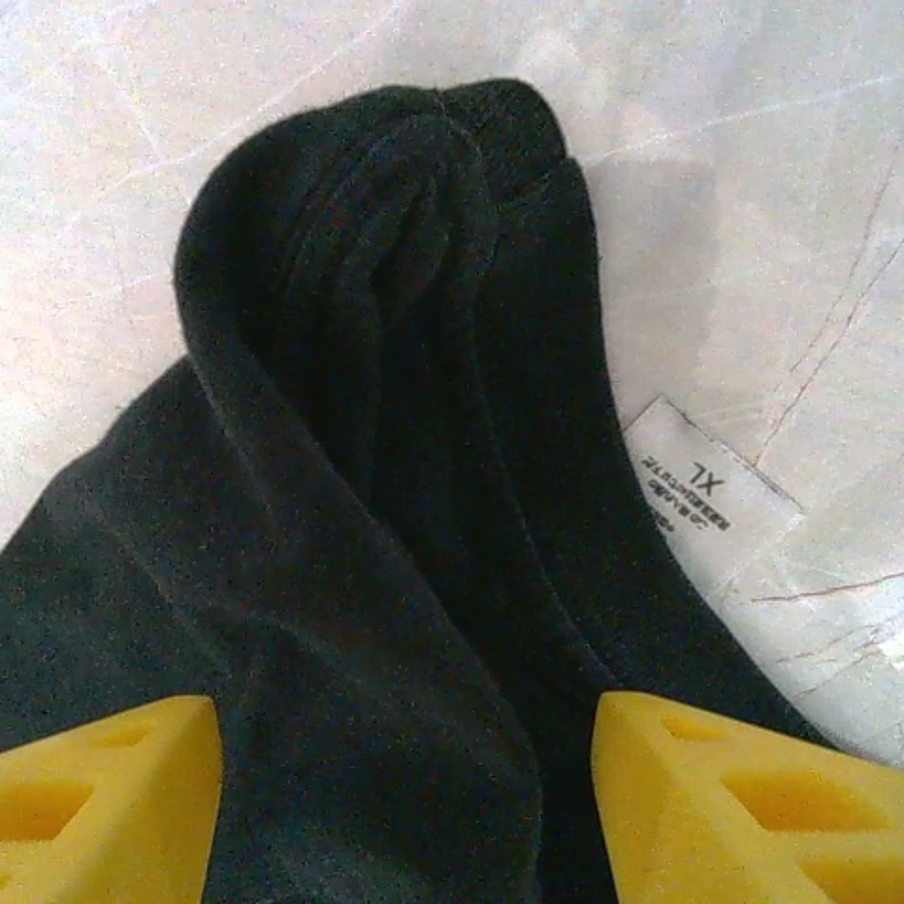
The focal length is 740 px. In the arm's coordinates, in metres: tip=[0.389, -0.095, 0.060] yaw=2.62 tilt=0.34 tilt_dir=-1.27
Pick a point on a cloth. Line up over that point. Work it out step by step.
Cloth: at (366, 526)
Where the gripper would land: (438, 652)
Offset right in the picture: about -0.012 m
Offset up in the picture: about 0.019 m
Picture right, in the arm's axes = (cos(yaw), sin(yaw)) = (cos(2.62), sin(2.62)) = (-0.867, 0.498)
Picture up, in the arm's axes = (-sin(yaw), cos(yaw)) = (-0.498, -0.867)
Move = offset right * picture right + offset up * picture up = -0.012 * (-0.867, 0.498) + 0.019 * (-0.498, -0.867) = (0.001, -0.022) m
Goal = tip + move = (0.389, -0.095) + (0.001, -0.022) = (0.390, -0.117) m
Distance to move = sqrt(0.001^2 + (-0.022)^2) = 0.022 m
Already lined up (within 0.02 m)? 0.022 >= 0.02, so no
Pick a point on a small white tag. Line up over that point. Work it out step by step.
Small white tag: at (716, 509)
Where the gripper would land: (438, 652)
Offset right in the picture: about 0.042 m
Offset up in the picture: about 0.017 m
Picture right, in the arm's axes = (cos(yaw), sin(yaw)) = (cos(2.62), sin(2.62)) = (-0.867, 0.498)
Picture up, in the arm's axes = (-sin(yaw), cos(yaw)) = (-0.498, -0.867)
Move = offset right * picture right + offset up * picture up = 0.042 * (-0.867, 0.498) + 0.017 * (-0.498, -0.867) = (-0.045, 0.006) m
Goal = tip + move = (0.389, -0.095) + (-0.045, 0.006) = (0.344, -0.089) m
Distance to move = sqrt((-0.045)^2 + 0.006^2) = 0.045 m
Already lined up (within 0.02 m)? 0.045 >= 0.02, so no
